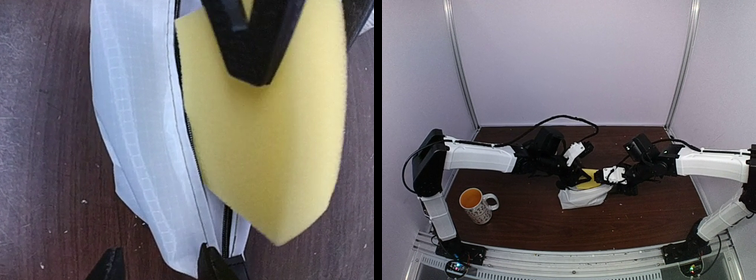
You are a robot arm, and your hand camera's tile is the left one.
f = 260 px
The distance from the fingertips to the sponge at (267, 117) is 6.7 centimeters.
To reach the pouch at (135, 109), the hand has to go left.
In the camera picture, the vertical way to aim at the pouch at (135, 109) is up.
The fingertips would draw even with the pouch at (135, 109) after a forward move of 5.2 centimeters.
